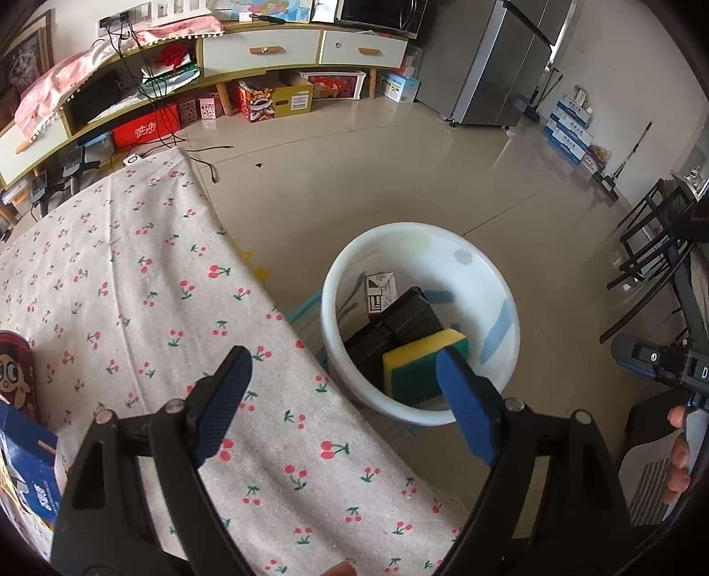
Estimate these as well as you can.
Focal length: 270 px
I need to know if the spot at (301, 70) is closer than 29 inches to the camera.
no
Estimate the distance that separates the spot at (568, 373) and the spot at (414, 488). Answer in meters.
about 0.743 meters
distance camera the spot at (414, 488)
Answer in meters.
about 0.134 meters
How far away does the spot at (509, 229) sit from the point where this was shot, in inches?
about 32.2 inches
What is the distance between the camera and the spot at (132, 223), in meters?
about 0.197 meters
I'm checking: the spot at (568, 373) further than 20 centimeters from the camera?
yes
